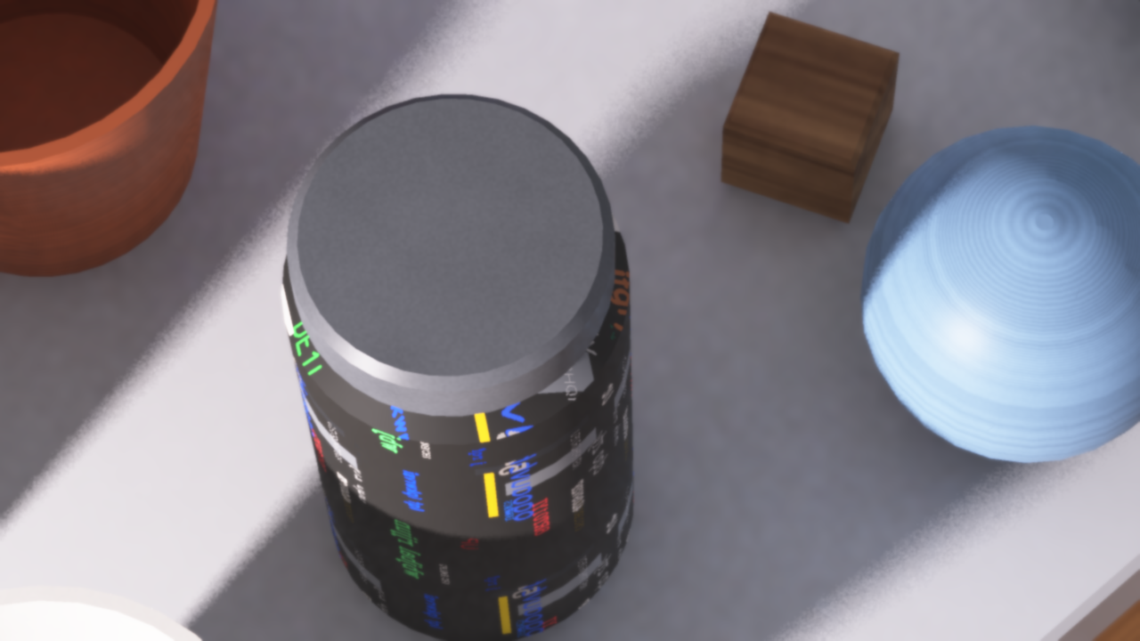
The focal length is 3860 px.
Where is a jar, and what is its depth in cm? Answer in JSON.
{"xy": [465, 364], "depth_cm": 65.3}
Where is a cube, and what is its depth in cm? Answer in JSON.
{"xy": [809, 117], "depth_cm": 78.6}
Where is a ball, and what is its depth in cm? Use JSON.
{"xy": [1012, 294], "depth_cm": 73.2}
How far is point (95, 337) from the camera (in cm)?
80.1
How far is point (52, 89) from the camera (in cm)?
82.0
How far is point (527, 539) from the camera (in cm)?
71.8
